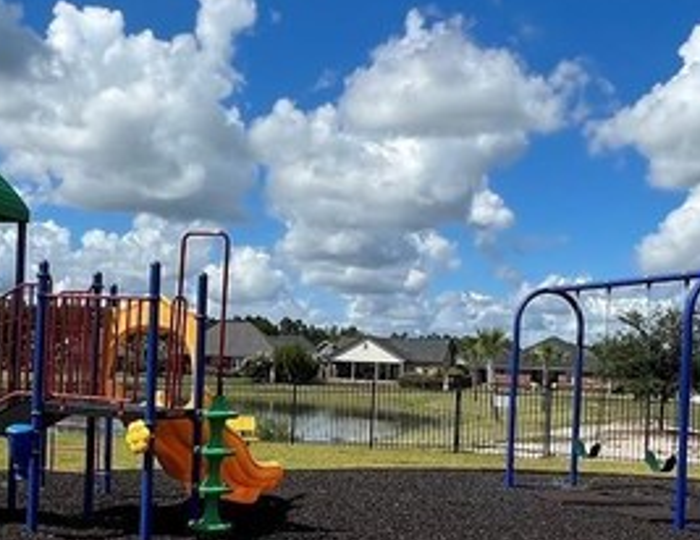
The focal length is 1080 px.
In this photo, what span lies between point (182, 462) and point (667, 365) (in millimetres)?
26775

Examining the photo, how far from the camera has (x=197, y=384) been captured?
10.2 meters

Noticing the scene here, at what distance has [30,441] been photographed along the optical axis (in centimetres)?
971

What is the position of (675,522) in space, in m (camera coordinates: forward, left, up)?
(12.03, -3.44, -2.74)

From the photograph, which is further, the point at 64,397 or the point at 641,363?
the point at 641,363

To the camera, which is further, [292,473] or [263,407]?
[263,407]

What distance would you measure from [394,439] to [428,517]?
15.7m

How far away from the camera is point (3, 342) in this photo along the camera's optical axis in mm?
10459

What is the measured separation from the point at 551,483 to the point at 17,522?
28.0 feet

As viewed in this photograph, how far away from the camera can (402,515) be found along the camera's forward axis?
11806 millimetres

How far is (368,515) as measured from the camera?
38.5ft

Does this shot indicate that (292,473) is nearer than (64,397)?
No

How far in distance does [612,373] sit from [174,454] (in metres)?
28.8

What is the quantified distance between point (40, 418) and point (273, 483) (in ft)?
9.29

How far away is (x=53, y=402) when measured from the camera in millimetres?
9930

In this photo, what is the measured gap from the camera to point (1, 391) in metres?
10.4

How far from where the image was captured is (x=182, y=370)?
10.4 meters

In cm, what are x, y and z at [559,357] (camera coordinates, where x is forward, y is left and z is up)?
(7497, -1382, -604)

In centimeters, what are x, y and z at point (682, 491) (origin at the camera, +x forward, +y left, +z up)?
(1190, -347, -237)

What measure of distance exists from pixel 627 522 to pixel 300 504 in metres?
3.58

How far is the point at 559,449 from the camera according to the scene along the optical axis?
26.8m

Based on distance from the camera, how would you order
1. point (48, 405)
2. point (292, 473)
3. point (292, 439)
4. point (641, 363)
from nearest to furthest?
point (48, 405) → point (292, 473) → point (292, 439) → point (641, 363)

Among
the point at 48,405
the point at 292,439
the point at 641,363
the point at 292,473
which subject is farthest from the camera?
the point at 641,363
